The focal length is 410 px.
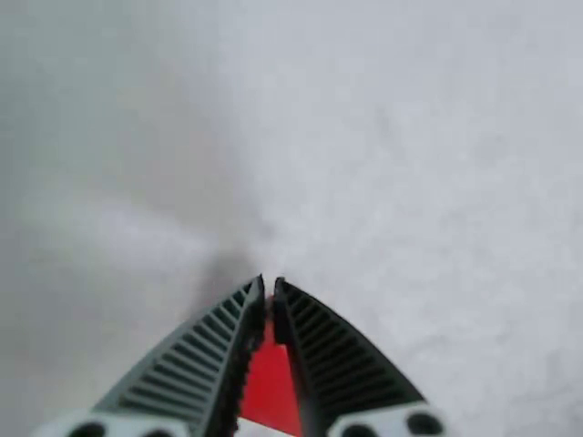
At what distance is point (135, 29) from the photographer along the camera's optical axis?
0.343 ft

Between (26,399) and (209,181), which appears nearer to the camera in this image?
(209,181)

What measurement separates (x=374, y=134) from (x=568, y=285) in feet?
0.30

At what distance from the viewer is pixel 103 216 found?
131 mm

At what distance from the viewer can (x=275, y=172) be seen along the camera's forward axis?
0.406 ft

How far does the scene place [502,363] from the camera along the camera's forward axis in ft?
0.54

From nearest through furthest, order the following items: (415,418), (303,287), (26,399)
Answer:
(415,418) → (303,287) → (26,399)

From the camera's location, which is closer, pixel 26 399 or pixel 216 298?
pixel 216 298

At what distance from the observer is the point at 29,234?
13.4cm

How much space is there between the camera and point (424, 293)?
146mm

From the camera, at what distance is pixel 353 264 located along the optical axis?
0.460 feet

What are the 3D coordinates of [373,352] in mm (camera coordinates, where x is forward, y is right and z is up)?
(94, 19, -31)

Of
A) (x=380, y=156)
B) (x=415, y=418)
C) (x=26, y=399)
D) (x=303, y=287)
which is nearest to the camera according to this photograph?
(x=415, y=418)

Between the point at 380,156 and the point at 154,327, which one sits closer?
the point at 380,156

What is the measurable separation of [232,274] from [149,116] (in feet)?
0.19

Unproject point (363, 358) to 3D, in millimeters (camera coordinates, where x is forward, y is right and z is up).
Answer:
(93, 16, -31)

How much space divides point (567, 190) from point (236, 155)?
0.10 m

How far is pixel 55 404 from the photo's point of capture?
176 mm

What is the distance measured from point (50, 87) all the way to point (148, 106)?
0.086 feet

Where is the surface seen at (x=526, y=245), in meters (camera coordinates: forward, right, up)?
(0.137, 0.078, -0.009)

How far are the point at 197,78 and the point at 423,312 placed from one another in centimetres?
11.0

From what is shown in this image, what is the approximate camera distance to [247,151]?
0.395 ft

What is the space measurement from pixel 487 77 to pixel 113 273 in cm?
13.1
